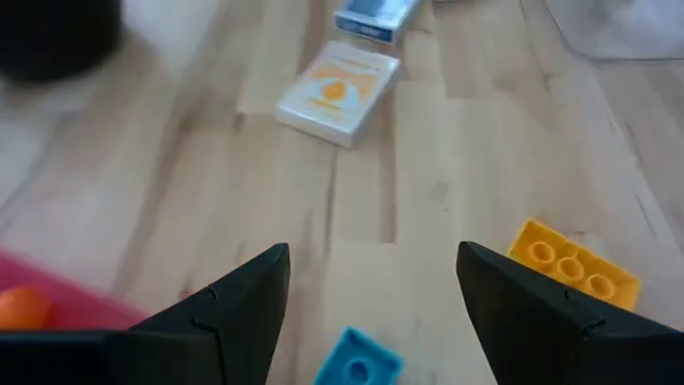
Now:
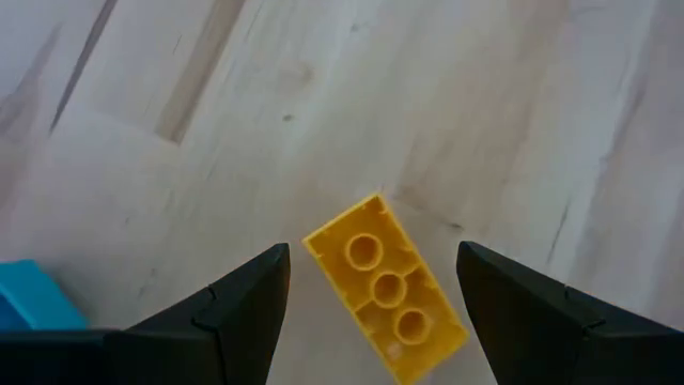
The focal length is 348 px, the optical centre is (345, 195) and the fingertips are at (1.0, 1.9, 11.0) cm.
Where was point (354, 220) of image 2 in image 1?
[526, 236]
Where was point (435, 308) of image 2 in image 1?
[604, 271]
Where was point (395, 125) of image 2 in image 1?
[508, 189]
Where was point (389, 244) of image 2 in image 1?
[553, 243]
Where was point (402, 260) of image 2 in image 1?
[566, 249]
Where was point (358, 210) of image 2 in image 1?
[524, 230]
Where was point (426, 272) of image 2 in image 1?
[586, 251]
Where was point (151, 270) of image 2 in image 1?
[415, 323]
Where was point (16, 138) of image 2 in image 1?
[309, 265]
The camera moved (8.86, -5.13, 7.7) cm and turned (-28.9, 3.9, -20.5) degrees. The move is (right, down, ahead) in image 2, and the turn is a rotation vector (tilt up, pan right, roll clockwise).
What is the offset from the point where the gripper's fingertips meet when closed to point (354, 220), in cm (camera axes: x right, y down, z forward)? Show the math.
Same point in image 1: (526, 236)
Lens distortion: small
Corrected for the turn = (526, 236) rotated by (28.9, -3.9, 20.5) degrees = (507, 118)
Shift in x = 507 - 354 = 153 px
Pixels from centre = 507 - 345 = 162 px
Depth = (focal length × move right - pixels from centre × move ahead) / shift = (348 × 8.86 - 162 × 7.7) / 153 = (3083.28 - 1247.4) / 153 = 1835.88 / 153 = 12.0 cm
Right of the camera = (x - centre x) × depth / focal length = (354 - 345) × 12.0 / 348 = 0.3 cm
Down from the camera = (y - centre y) × depth / focal length = (220 - 195) × 12.0 / 348 = 0.9 cm
Offset = (right, down, depth) - fingertips = (0.3, 0.9, 12.0) - (1.0, 1.9, 11.0) = (-0.7, -1.0, 1.0) cm
Between the fingers? maybe
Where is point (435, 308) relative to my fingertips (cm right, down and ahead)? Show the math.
Same point in image 1: (604, 271)
Lens distortion: small
Corrected for the turn = (604, 271) rotated by (28.9, -3.9, 20.5) degrees = (551, 173)
Shift in y = 173 - 308 = -135 px
Pixels from centre = 173 - 195 = -22 px
Depth = (focal length × move down - pixels from centre × move ahead) / shift = (348 × (-5.13) - (-22) × 7.7) / (-135) = (-1785.24 - (-169.4)) / (-135) = -1615.84 / (-135) = 12.0 cm
Right of the camera = (x - centre x) × depth / focal length = (435 - 345) × 12.0 / 348 = 3.1 cm
Down from the camera = (y - centre y) × depth / focal length = (308 - 195) × 12.0 / 348 = 3.9 cm
Offset = (right, down, depth) - fingertips = (3.1, 3.9, 12.0) - (1.0, 1.9, 11.0) = (2.1, 2.0, 1.0) cm
Between the fingers? no
